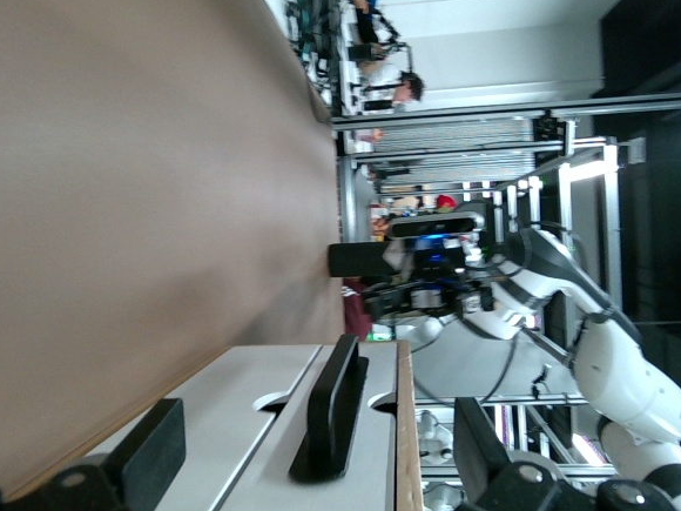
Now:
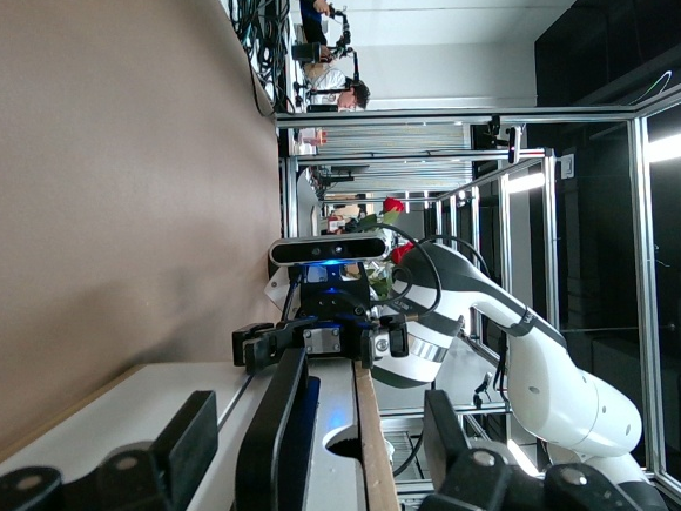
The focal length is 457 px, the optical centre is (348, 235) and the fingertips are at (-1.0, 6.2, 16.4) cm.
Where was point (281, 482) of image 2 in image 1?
[336, 424]
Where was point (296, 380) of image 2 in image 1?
[349, 354]
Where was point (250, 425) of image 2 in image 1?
[315, 385]
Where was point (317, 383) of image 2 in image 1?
[366, 362]
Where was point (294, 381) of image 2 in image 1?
[347, 355]
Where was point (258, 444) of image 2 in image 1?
[320, 397]
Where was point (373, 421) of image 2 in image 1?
[408, 390]
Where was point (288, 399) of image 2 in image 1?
[343, 367]
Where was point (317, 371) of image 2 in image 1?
[367, 353]
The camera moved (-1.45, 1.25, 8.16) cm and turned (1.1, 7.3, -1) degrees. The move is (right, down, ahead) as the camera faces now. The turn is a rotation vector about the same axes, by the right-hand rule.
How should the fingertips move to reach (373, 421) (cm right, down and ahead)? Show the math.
Match in image 1: (408, 390)
Lens distortion: small
Without the rotation = (408, 390) rotated by (-1.1, -7.3, 1) degrees = (347, 399)
Parallax in x = 347 - 373 = -26 px
Pixels from centre = 347 - 348 = -1 px
Depth = (focal length · move right - pixels from centre · move ahead) / parallax = (457 · (-1.45) - (-1) · 8.16) / (-26) = (-662.65 - (-8.16)) / (-26) = -654.49 / (-26) = 25.2 cm
Right of the camera = (x - centre x) · depth / focal length = (373 - 348) · 25.2 / 457 = 1.4 cm
Down from the camera = (y - centre y) · depth / focal length = (421 - 235) · 25.2 / 457 = 10.3 cm
From the fingertips = (right, down, depth) - fingertips = (1.4, 10.3, 25.2) - (-1.0, 6.2, 16.4) = (2.4, 4.1, 8.8) cm
Between the fingers? no
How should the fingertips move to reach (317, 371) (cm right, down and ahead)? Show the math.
Match in image 1: (367, 353)
Lens distortion: small, but there's too little parallax to triangulate reliably
Depth by eye ≈ 33.7 cm
Right of the camera = (x - centre x) · depth / focal length = (317 - 348) · 33.7 / 457 = -2.3 cm
Down from the camera = (y - centre y) · depth / focal length = (371 - 235) · 33.7 / 457 = 10.0 cm
From the fingertips = (right, down, depth) - fingertips = (-2.3, 10.0, 33.7) - (-1.0, 6.2, 16.4) = (-1.3, 3.8, 17.3) cm
Between the fingers? no
